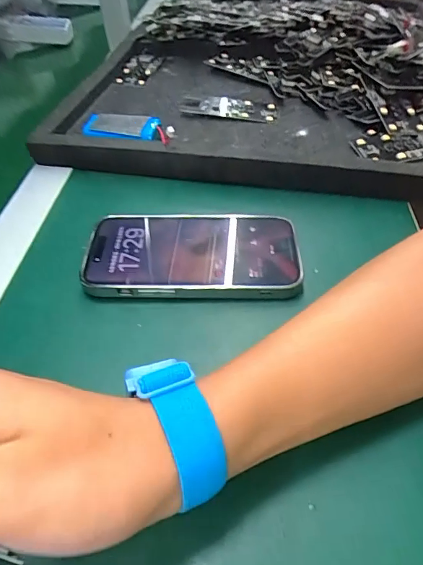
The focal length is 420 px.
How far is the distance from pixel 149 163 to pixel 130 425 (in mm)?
270

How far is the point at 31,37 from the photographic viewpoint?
2.193 feet

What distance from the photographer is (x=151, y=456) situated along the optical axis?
0.151 meters

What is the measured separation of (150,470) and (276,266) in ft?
0.568

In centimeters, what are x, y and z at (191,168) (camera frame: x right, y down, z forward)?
(-1.7, -9.9, 36.8)

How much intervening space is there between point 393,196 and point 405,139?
0.241ft

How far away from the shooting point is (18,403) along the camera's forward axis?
142mm

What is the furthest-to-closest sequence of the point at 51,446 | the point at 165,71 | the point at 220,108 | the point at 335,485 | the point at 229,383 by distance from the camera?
the point at 165,71 → the point at 220,108 → the point at 335,485 → the point at 229,383 → the point at 51,446

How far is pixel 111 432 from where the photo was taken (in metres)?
0.150

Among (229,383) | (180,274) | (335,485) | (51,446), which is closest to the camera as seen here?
(51,446)

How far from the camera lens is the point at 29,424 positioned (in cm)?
13.8

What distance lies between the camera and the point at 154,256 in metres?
0.294

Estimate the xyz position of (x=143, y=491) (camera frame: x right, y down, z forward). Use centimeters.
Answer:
(-2.3, 7.1, 14.4)

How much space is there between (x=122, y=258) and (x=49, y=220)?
8.5 cm

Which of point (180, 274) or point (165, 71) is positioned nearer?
point (180, 274)

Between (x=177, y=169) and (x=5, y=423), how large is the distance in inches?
10.92

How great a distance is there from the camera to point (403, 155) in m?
0.372

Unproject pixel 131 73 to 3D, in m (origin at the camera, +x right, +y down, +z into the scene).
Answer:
(-0.098, -0.256, 0.517)

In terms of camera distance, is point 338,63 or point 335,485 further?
point 338,63

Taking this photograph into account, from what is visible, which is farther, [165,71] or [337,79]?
[165,71]

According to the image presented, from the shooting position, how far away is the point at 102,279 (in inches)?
11.06

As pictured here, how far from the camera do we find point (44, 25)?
2.148 feet

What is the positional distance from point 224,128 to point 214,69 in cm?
13.1
